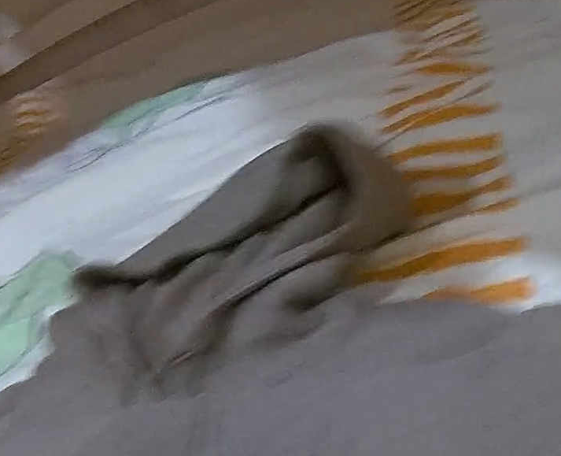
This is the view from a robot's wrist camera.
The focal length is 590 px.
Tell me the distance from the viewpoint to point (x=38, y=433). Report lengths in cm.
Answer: 30.4
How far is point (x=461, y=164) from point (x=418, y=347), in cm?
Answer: 17.4
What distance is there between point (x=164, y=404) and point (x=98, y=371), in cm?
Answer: 6.4
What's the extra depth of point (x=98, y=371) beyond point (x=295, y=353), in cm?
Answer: 5.1
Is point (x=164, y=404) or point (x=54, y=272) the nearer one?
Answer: point (x=164, y=404)
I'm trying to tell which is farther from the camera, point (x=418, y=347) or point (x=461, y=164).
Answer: point (x=461, y=164)
